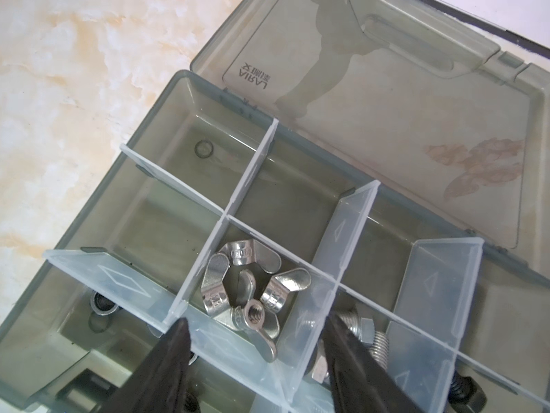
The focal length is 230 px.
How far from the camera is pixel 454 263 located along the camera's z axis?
0.516 ft

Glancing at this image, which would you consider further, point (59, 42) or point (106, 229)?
point (59, 42)

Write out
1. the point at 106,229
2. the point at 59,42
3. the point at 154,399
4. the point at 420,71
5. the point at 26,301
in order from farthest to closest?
the point at 420,71 > the point at 59,42 > the point at 106,229 > the point at 26,301 > the point at 154,399

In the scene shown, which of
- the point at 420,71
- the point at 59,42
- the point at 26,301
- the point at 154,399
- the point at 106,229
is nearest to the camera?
the point at 154,399

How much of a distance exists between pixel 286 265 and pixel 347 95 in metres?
0.154

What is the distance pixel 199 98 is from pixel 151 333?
0.536 ft

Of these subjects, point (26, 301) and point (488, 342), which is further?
point (488, 342)

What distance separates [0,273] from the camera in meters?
0.153

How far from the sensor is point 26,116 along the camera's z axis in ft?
0.565

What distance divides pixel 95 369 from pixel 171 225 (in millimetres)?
97

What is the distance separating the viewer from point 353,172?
6.20 inches

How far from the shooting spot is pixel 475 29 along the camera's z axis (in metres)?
0.254

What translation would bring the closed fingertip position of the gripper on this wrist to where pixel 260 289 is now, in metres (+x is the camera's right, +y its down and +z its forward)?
(-0.006, 0.010, 0.082)

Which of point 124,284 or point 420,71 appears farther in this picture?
point 420,71

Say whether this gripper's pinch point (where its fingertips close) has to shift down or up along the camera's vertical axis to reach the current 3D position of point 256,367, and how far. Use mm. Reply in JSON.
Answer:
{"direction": "down", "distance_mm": 41}

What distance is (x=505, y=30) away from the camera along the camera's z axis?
0.259 meters

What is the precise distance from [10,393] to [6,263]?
94mm

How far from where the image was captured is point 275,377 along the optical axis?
5.36 inches

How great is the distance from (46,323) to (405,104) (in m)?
0.327

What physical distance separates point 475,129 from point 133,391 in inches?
12.02

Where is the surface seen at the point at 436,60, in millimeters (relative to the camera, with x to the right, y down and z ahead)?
(160, -136, 240)

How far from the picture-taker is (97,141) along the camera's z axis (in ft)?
0.583

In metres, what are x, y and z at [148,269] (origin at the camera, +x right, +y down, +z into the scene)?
(-0.095, 0.044, 0.167)

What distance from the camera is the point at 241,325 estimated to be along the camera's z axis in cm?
16.1

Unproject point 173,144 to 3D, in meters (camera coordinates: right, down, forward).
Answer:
(-0.083, -0.048, 0.183)

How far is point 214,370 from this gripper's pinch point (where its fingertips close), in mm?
98

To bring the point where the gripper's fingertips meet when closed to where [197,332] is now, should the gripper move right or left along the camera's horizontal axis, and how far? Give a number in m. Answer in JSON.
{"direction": "left", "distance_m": 0.039}
